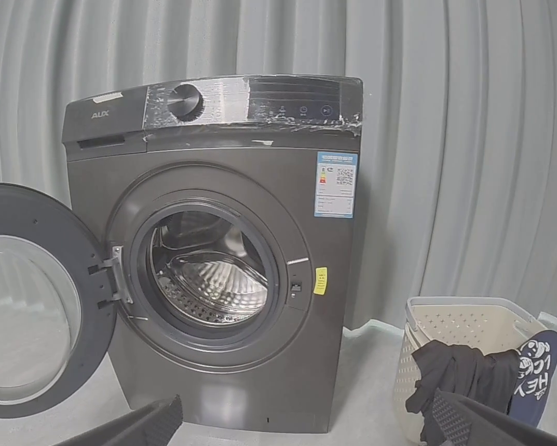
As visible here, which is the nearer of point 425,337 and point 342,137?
point 342,137

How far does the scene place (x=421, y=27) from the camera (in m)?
0.851

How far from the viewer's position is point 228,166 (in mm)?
470

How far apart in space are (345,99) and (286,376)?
0.571 m

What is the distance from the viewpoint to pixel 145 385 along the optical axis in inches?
23.81

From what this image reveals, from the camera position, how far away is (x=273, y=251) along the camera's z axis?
0.501 meters

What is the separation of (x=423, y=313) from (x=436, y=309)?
0.042 meters

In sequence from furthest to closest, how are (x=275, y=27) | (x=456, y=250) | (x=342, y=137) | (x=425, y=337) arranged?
(x=456, y=250), (x=275, y=27), (x=425, y=337), (x=342, y=137)

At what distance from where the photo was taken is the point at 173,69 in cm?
94.7

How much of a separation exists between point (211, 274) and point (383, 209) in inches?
27.17

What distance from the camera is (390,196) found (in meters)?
1.045

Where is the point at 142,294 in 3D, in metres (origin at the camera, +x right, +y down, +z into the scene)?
(-0.304, 0.149, 0.551)

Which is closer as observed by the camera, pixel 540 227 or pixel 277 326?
pixel 277 326

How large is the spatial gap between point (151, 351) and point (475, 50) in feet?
4.882

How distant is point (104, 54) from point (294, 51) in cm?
76.4

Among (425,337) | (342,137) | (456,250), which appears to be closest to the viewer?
(342,137)

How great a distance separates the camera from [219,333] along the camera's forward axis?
0.579m

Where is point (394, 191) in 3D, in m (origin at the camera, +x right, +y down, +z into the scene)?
(0.466, -0.136, 1.042)

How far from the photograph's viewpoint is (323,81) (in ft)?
1.398

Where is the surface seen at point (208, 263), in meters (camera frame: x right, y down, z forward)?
(-0.224, 0.126, 0.846)

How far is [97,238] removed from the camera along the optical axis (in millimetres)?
529

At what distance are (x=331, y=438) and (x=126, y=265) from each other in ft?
2.266

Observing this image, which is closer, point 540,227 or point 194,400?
point 194,400
